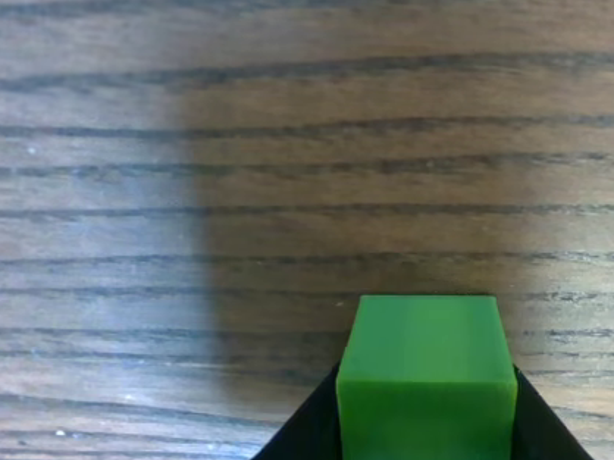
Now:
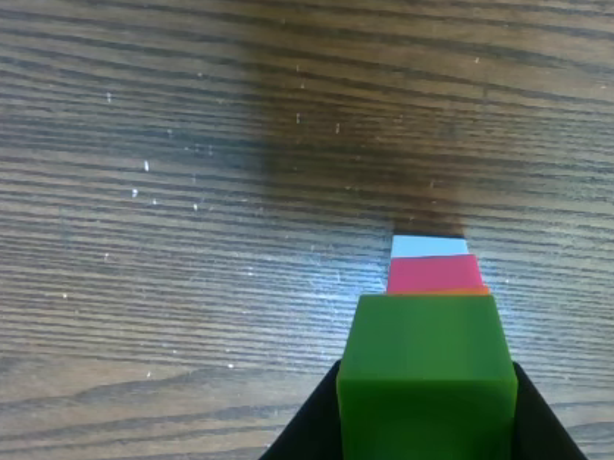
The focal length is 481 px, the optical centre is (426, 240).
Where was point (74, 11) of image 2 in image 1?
out of view
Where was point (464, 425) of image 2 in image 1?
on the gripper
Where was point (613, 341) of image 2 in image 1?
out of view
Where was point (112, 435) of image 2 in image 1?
out of view
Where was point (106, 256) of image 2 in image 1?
out of view
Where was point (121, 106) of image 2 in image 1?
out of view
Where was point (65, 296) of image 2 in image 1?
out of view
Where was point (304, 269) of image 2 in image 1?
out of view
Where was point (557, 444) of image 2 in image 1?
on the gripper
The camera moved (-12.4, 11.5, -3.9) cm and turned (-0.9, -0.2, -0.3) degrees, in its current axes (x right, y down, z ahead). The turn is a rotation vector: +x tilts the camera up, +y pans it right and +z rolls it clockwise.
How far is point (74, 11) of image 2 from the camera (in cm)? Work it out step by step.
Match in image 1: out of view, so can't triangulate
Estimated depth ≈ 14.3 cm
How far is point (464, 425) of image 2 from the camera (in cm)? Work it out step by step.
Match in image 1: it moves with the camera, so can't triangulate
Estimated depth ≈ 7.5 cm
